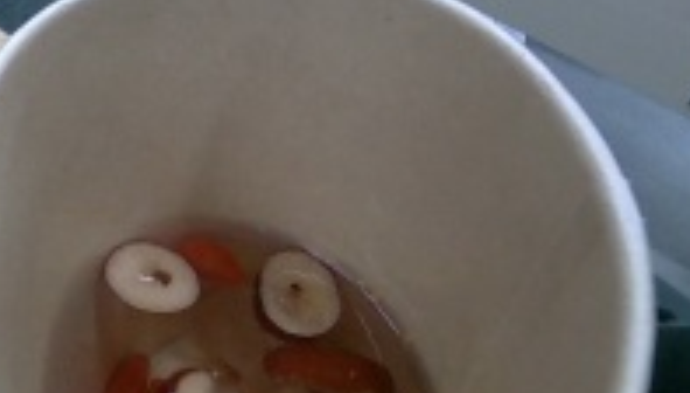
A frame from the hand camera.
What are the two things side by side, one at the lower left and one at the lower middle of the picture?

Pale round slices with dark edges

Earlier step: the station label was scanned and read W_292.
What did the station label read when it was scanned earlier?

W_292

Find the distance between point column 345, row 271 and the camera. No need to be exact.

13 centimeters.

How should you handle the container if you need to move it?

Keep it upright and grip it gently so the liquid inside doesn't spill.

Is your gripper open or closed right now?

I can't tell, because my gripper's fingers aren't clearly visible in this photo.

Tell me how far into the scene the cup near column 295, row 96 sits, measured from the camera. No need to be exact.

11 centimeters.

